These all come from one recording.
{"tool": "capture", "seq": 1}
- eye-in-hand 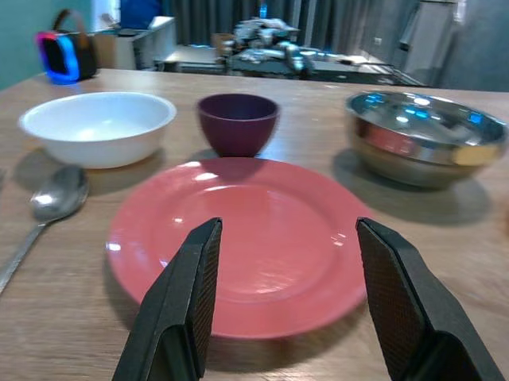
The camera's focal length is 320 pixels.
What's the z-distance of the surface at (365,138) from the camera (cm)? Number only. 34.6
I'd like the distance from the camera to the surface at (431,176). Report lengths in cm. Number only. 33.3
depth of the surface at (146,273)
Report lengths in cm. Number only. 21.4
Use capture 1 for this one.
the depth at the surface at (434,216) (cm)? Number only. 30.4
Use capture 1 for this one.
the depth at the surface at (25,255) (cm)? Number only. 23.4
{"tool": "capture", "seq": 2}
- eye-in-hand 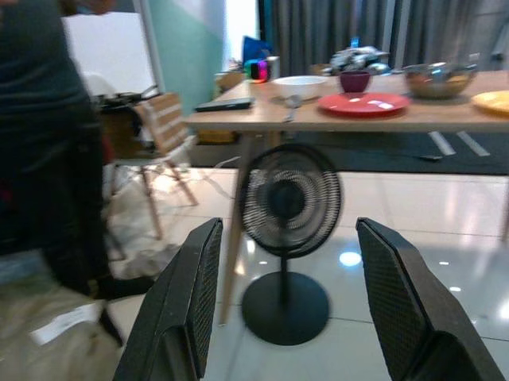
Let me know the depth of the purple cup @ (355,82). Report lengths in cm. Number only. 83.2
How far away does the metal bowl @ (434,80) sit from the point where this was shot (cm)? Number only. 77.7
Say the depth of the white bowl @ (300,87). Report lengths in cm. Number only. 83.4
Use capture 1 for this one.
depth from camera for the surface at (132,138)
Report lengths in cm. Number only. 32.0
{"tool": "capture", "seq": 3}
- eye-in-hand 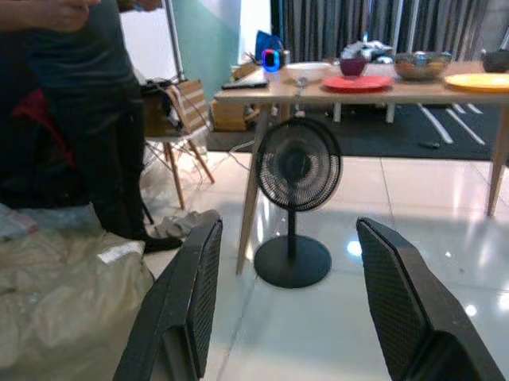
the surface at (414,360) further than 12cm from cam no
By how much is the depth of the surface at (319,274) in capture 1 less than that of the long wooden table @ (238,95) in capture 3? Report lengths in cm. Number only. 68.6
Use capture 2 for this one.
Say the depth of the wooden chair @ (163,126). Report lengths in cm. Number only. 136.5
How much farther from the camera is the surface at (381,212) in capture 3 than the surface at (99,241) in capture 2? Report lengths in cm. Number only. 52.6
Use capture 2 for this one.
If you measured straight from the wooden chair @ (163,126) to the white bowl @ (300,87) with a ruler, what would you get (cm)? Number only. 73.4
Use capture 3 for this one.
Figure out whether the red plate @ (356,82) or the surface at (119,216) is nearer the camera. red plate @ (356,82)
